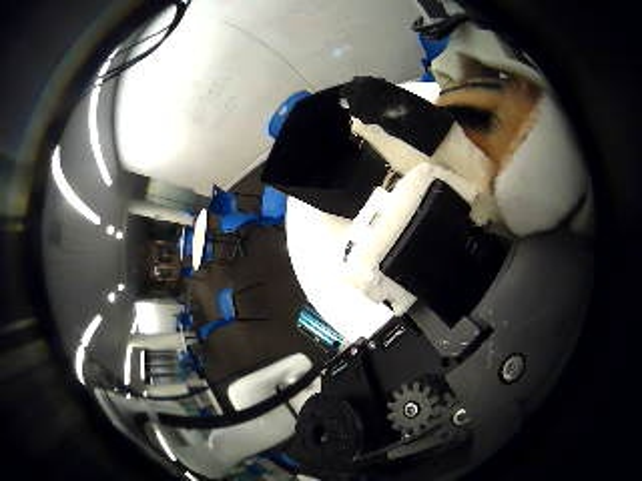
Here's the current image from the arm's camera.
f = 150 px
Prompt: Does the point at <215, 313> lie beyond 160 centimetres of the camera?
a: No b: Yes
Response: b

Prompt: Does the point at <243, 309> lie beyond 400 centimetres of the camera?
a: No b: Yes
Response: a

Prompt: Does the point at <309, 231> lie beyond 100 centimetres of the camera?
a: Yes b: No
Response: b

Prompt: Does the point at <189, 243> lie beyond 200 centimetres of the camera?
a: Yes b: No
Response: a

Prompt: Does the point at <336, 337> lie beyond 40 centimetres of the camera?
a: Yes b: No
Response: a

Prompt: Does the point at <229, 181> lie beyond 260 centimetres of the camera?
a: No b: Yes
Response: b

